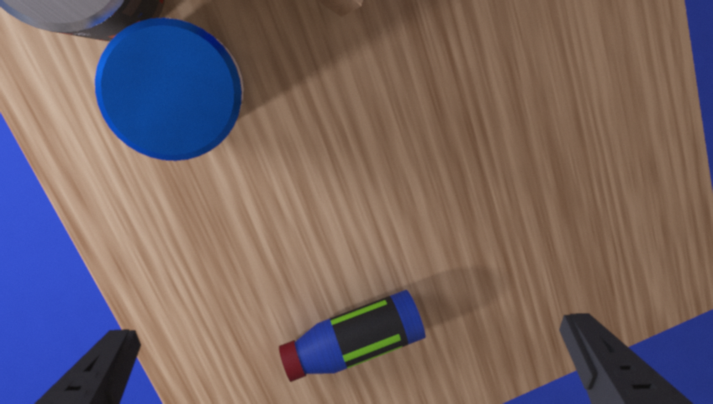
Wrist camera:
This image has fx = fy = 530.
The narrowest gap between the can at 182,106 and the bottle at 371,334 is 6.6 inches.
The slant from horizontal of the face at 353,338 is 28°.
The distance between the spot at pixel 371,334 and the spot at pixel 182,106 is 8.9 inches.
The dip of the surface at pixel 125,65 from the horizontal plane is 0°.
